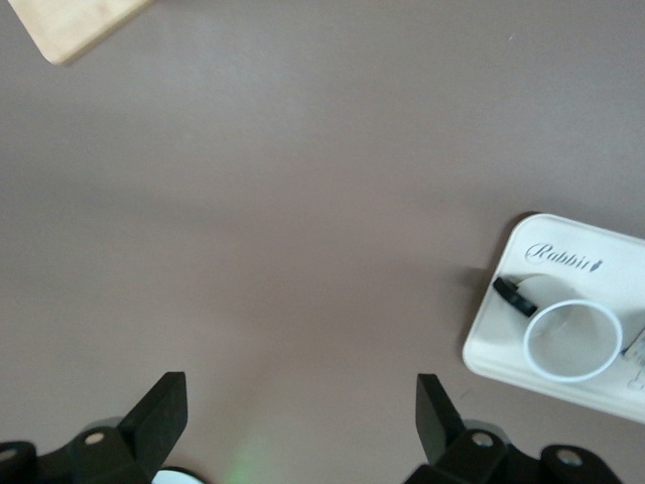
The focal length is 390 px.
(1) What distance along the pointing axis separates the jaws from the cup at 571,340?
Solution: 28.9 cm
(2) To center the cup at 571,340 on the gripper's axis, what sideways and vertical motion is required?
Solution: right 30.1 cm, then down 7.5 cm
